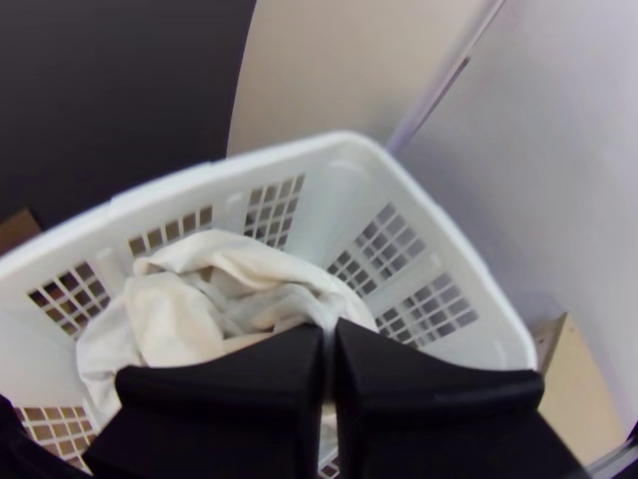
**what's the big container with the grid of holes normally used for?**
holding or carrying laundry

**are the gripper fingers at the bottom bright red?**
no, they're black

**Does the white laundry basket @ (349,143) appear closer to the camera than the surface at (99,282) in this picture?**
no

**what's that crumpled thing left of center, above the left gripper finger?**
It's a crumpled piece of off-white cloth.

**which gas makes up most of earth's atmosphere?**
nitrogen

